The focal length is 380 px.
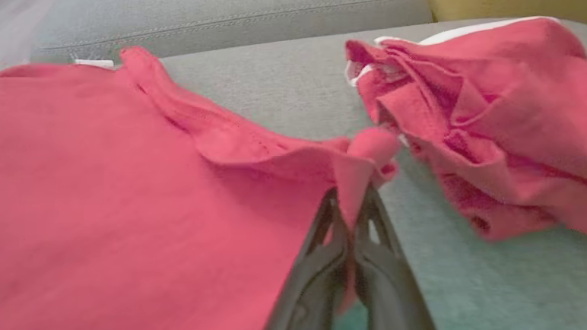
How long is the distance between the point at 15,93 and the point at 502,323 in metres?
0.262

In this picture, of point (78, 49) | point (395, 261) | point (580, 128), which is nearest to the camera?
point (395, 261)

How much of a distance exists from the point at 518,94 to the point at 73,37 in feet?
1.747

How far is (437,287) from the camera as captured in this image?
0.143m

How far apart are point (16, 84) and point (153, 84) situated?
0.078m

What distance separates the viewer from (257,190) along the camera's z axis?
0.152m

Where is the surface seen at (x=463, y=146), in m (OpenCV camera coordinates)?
(0.064, -0.007, 0.135)

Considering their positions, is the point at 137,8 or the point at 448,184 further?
the point at 137,8

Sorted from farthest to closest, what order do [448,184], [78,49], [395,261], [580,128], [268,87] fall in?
[78,49] → [268,87] → [448,184] → [580,128] → [395,261]

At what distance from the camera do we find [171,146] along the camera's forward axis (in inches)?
7.08

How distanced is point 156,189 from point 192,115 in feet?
0.149

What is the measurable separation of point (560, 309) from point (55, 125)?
240mm

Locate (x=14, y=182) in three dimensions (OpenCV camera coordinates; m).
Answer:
(-0.114, 0.007, 0.170)

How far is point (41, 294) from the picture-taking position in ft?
0.421

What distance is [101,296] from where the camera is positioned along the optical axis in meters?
0.125

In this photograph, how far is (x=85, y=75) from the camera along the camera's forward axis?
0.773 feet

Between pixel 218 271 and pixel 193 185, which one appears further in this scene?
pixel 193 185

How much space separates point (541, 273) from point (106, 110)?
0.220 meters

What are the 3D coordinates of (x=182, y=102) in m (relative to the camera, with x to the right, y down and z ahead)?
(-0.054, -0.031, 0.196)

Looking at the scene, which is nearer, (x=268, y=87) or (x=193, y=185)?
(x=193, y=185)

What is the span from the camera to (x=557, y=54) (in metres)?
0.204

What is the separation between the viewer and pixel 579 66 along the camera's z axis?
20.5 cm

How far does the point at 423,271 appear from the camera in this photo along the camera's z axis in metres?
0.149
